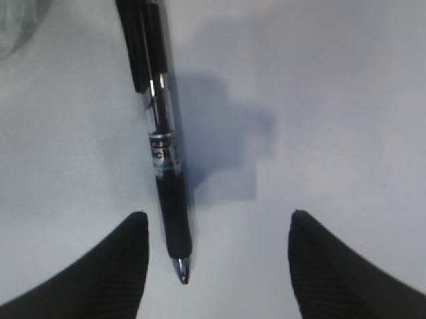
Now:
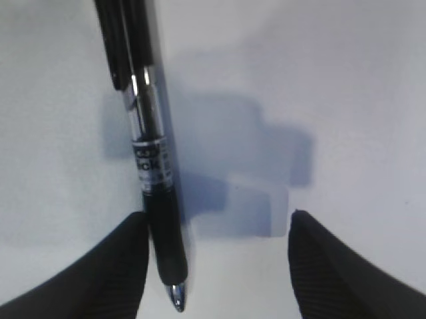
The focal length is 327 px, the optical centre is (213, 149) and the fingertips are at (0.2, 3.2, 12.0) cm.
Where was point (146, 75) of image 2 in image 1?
[161, 80]
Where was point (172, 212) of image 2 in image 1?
[179, 195]
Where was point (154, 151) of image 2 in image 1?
[166, 143]
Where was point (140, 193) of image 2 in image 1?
[154, 177]
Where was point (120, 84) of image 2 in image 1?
[140, 88]
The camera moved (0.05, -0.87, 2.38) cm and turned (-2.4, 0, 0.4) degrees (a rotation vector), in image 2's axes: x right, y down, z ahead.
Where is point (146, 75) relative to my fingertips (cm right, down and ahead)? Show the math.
Same point in image 1: (161, 80)
Lens distortion: small, but there's too little parallax to triangulate reliably
Estimated depth ≈ 10.2 cm
Right of the camera = (x - centre x) * depth / focal length = (146 - 213) * 10.2 / 327 = -2.1 cm
Down from the camera = (y - centre y) * depth / focal length = (75 - 149) * 10.2 / 327 = -2.3 cm
From the fingertips = (right, down, depth) - fingertips = (-2.1, -2.3, 10.2) - (0.2, 3.2, 12.0) = (-2.3, -5.5, -1.8) cm
Would closing now pinch that exact spot? no
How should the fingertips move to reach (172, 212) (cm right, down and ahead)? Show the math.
Same point in image 1: (179, 195)
Lens distortion: small
Without the rotation = (179, 195) rotated by (2.4, 0, -0.4) degrees = (179, 181)
Disparity in y = 181 - 212 = -31 px
Pixels from centre = 181 - 149 = 32 px
Depth = (focal length * move down - pixels from centre * move ahead) / disparity = (327 * (-0.87) - 32 * 2.38) / (-31) = (-284.49 - 76.16) / (-31) = -360.65 / (-31) = 11.6 cm
Right of the camera = (x - centre x) * depth / focal length = (172 - 213) * 11.6 / 327 = -1.5 cm
Down from the camera = (y - centre y) * depth / focal length = (212 - 149) * 11.6 / 327 = 2.2 cm
From the fingertips = (right, down, depth) - fingertips = (-1.5, 2.2, 11.6) - (0.2, 3.2, 12.0) = (-1.7, -1.0, -0.4) cm
Would closing now pinch that exact spot? yes
